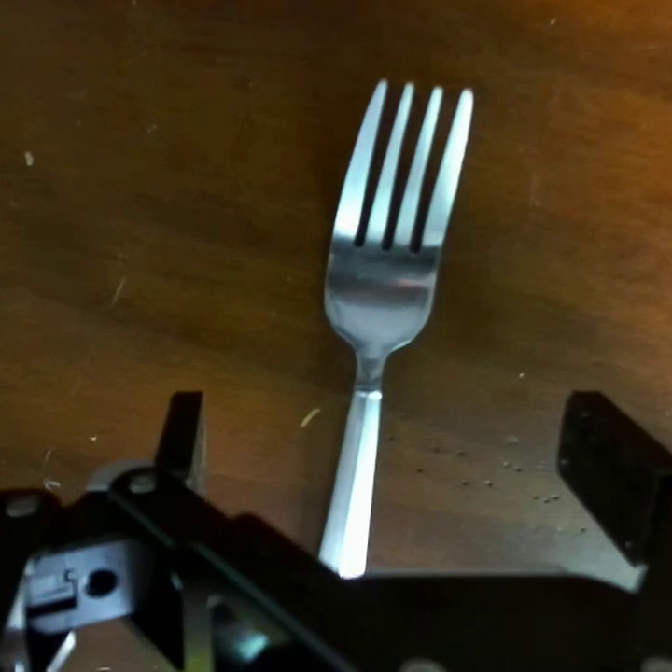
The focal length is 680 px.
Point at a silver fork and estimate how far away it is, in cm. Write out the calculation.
Pixel: (378, 276)
Endpoints: (328, 316), (415, 335)
Apparent size = √((415 − 328)² + (335 − 316)²) = 89 px
Actual size ≈ 2.3 cm
Distance from the camera = focal length × actual size / apparent size = 680 × 2.3 / 89 = 17.6 cm
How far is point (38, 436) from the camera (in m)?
0.192
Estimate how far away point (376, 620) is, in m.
0.076
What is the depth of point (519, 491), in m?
0.188
